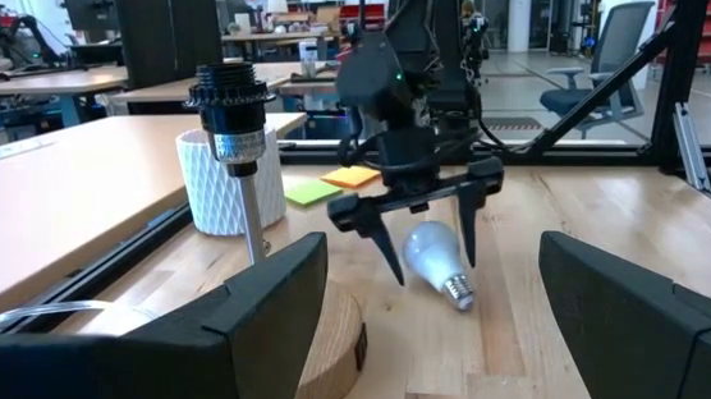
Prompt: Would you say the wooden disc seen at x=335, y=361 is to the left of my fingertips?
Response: yes

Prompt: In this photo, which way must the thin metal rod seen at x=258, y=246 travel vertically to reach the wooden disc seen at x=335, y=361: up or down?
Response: down

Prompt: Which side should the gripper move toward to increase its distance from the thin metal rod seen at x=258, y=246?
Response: right

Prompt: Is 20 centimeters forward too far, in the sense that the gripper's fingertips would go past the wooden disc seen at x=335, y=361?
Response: yes

